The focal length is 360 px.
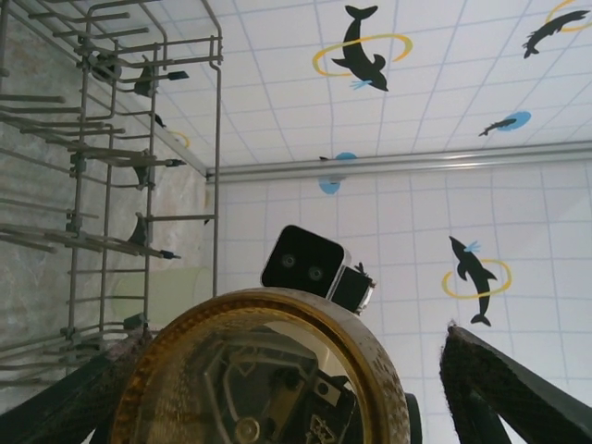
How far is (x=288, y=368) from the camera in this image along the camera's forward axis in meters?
0.082

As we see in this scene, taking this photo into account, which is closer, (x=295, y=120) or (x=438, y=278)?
(x=295, y=120)

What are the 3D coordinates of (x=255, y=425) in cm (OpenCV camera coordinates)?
(-0.9, 4.6, 8.2)

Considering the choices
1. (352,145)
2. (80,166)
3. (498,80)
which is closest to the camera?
(80,166)

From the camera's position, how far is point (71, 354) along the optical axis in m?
0.371

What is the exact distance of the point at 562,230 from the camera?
2.387 ft

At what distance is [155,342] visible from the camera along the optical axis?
0.077 meters

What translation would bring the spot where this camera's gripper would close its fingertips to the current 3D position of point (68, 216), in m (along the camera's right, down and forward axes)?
(-0.228, -0.040, 0.266)

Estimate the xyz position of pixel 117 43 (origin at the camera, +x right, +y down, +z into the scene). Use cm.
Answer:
(-21.1, -21.3, 42.5)

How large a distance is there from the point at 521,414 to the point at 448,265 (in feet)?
2.430

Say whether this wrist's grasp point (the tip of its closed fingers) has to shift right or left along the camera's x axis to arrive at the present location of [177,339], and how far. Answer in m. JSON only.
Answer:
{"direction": "left", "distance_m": 0.026}

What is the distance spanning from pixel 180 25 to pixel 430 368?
2.359 feet

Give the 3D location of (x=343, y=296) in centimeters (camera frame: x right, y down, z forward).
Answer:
(2.8, 4.1, 20.7)

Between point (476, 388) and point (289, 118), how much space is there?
0.600m

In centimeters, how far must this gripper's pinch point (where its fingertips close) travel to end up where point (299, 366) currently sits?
1.4

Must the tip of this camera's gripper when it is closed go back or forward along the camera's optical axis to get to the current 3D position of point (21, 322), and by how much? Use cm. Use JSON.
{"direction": "forward", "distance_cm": 23.6}

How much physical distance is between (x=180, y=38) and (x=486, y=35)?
1.228 ft

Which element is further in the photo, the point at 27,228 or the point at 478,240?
the point at 478,240

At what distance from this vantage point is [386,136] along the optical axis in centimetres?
70.0

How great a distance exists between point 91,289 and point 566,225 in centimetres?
85.2

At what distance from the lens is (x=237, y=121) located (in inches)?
25.15

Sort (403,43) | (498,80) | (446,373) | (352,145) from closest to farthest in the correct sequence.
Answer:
(446,373) < (403,43) < (498,80) < (352,145)

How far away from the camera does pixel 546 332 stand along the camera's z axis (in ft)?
2.284

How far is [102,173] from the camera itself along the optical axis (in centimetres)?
45.3

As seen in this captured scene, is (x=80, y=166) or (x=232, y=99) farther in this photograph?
(x=232, y=99)

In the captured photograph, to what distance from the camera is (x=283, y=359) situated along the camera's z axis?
0.271ft

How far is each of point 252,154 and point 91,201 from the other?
397mm
